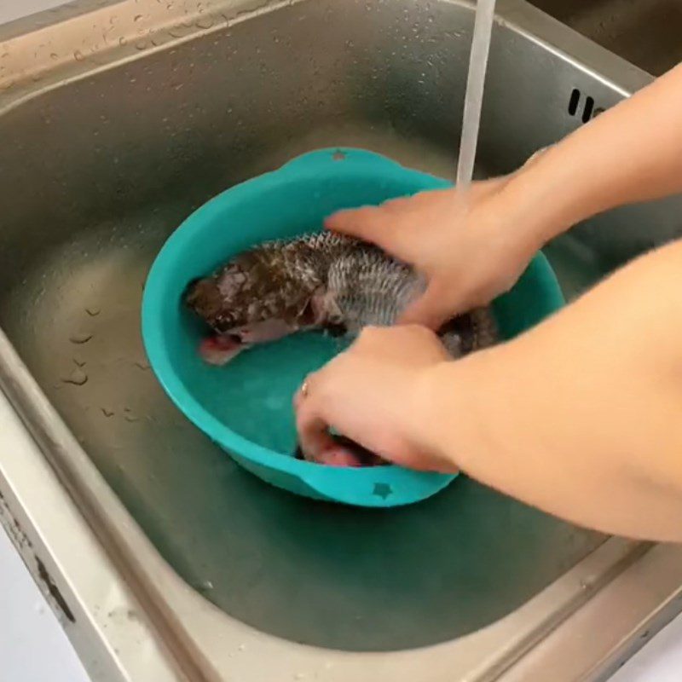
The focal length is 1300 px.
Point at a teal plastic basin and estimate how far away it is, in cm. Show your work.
Position in the image: (286, 363)
Edges: (258, 476), (330, 152)
Size in the image = √((330 − 258)² + (476 − 152)²) = 332 px
True size ≈ 25.0 cm
Depth = focal length × true size / size in the image = 1300 × 25.0 / 332 = 97.9 cm
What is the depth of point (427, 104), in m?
1.108
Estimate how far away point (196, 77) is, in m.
1.016
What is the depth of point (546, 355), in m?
0.656
